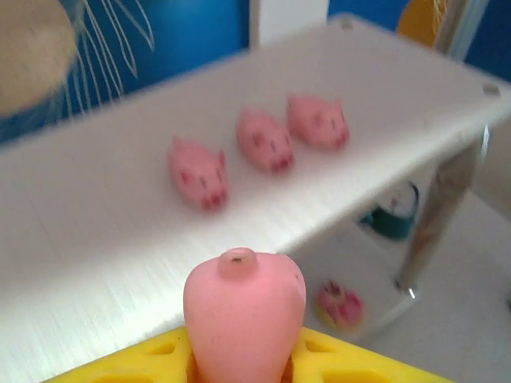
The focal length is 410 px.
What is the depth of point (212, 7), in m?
0.49
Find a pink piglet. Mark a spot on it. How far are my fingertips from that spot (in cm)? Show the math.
Where the fingertips would meet: at (241, 347), depth ≈ 9.4 cm
Pink piglet: at (244, 295), depth ≈ 7.7 cm
Ahead = object depth − fingertip depth = 7.7 − 9.4 = -1.7 cm
Right of the fingertips ≈ 0.0 cm
Down from the fingertips ≈ -1.6 cm
Distance = √(ahead² + right² + down²) = √((-1.7)² + 0.0² + (-1.6)²) = 2.3 cm
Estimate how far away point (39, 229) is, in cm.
24.8
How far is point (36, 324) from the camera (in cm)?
20.5
